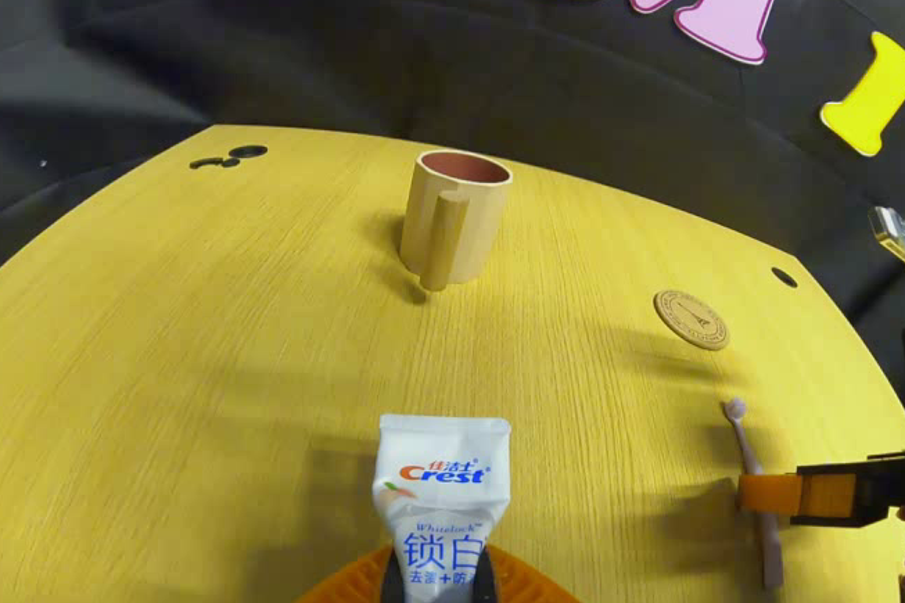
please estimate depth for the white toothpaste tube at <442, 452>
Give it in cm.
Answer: 14.4 cm.
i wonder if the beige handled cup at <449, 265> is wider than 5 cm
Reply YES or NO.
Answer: YES.
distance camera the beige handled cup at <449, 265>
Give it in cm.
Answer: 30.5 cm.
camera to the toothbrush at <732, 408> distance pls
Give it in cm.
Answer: 30.9 cm.
